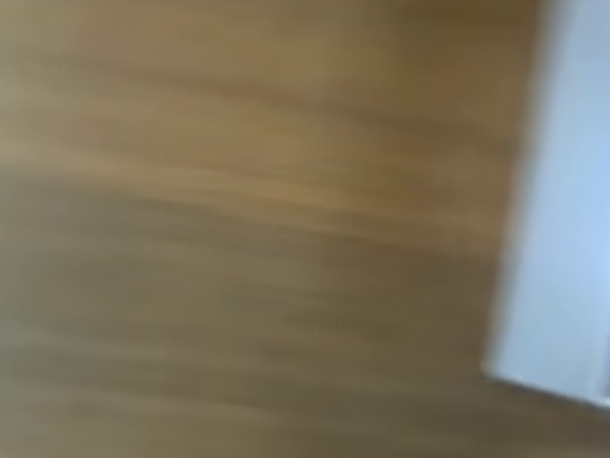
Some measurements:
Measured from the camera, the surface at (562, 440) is 41.8 cm away.
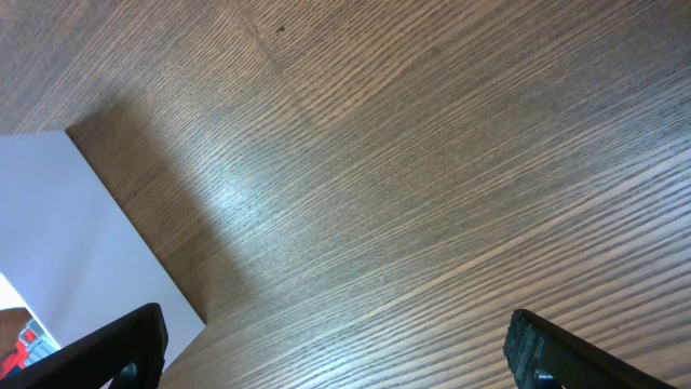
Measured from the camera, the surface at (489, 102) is 19.6 cm away.
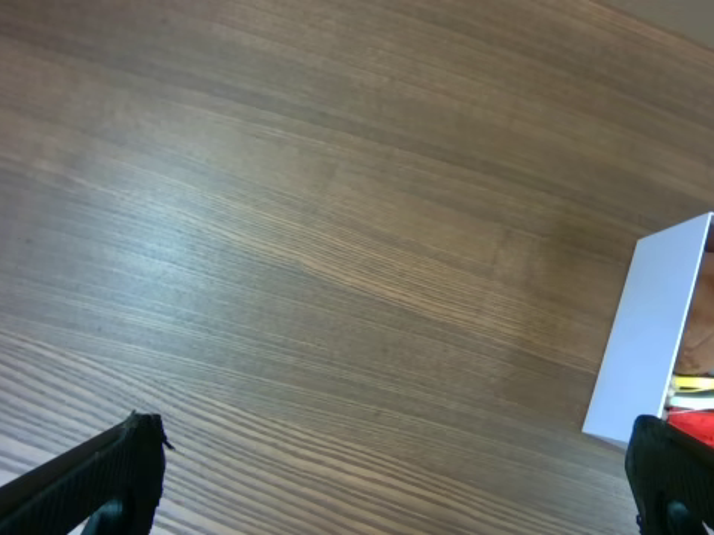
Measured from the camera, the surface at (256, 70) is 44.8 cm away.
